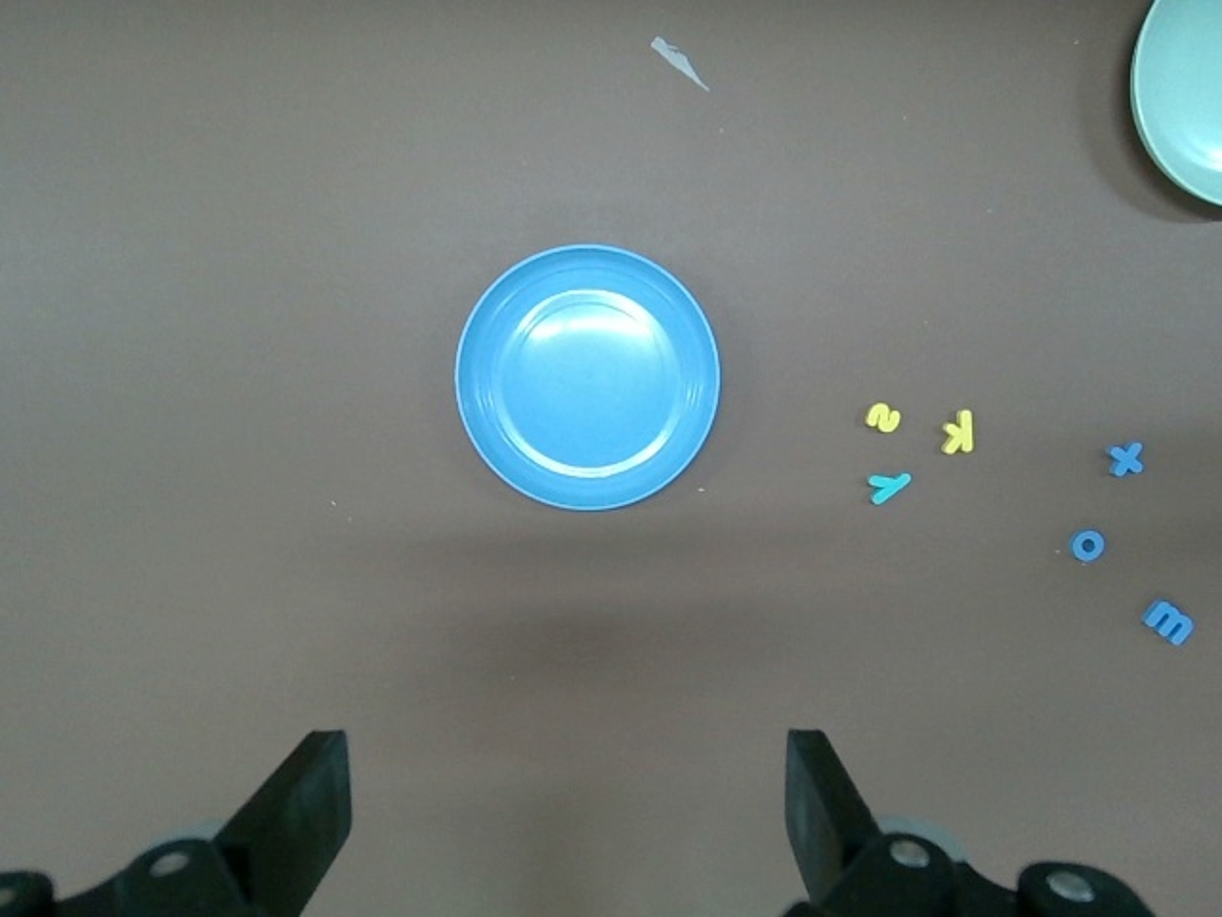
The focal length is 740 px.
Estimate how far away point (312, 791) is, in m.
0.132
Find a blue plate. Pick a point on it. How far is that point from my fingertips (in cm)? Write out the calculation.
Where the fingertips would meet: at (570, 746), depth ≈ 16.4 cm
Blue plate: at (587, 373), depth ≈ 56.5 cm
Forward = object depth - fingertip depth = 56.5 - 16.4 = 40.1 cm
Right of the fingertips ≈ -1.2 cm
Down from the fingertips ≈ -13.3 cm
Distance = √(forward² + right² + down²) = √(40.1² + (-1.2)² + (-13.3)²) = 42.3 cm
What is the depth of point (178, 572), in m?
0.595
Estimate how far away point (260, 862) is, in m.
0.115
